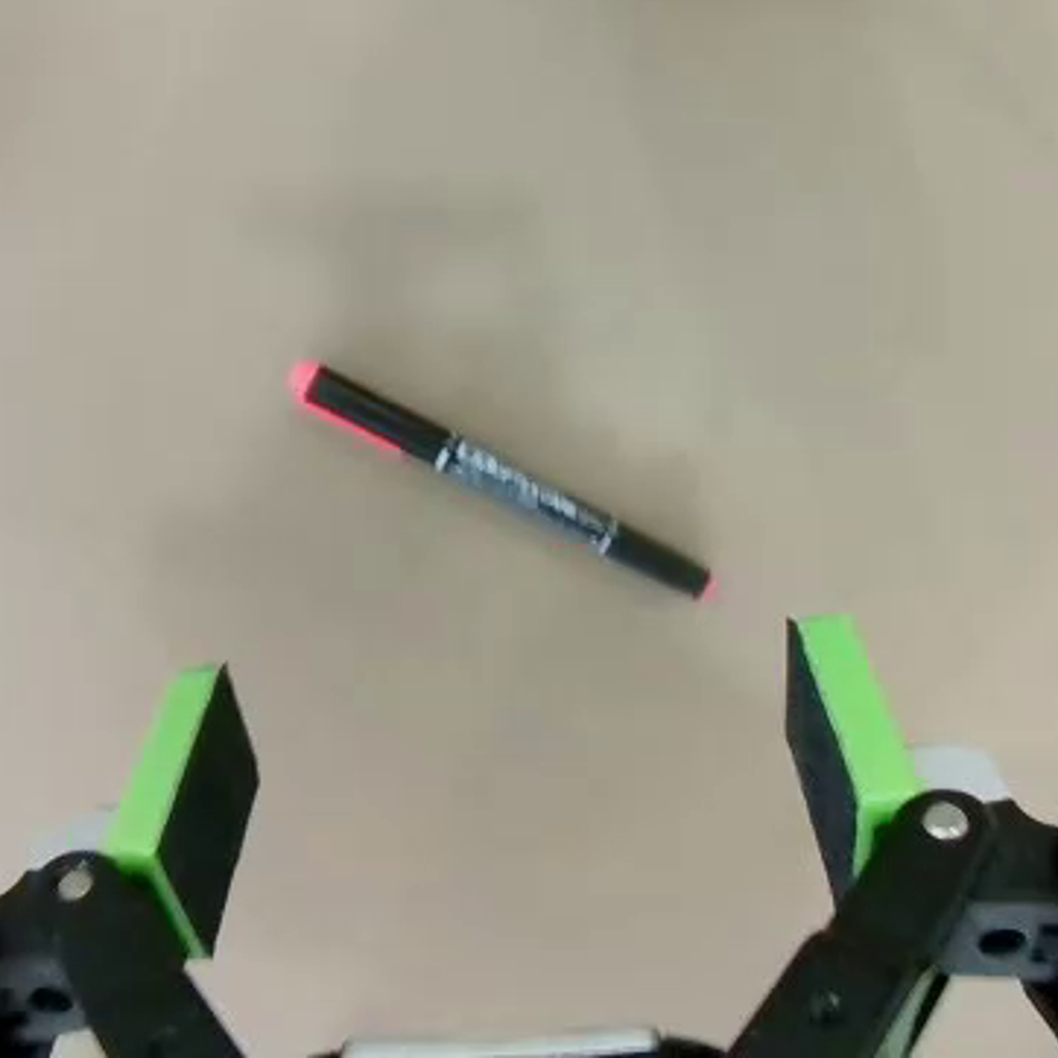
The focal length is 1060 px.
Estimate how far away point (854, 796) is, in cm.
11.1
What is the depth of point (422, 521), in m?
0.31
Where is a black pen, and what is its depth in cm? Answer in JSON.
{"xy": [334, 398], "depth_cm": 29.8}
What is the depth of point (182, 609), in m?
0.31
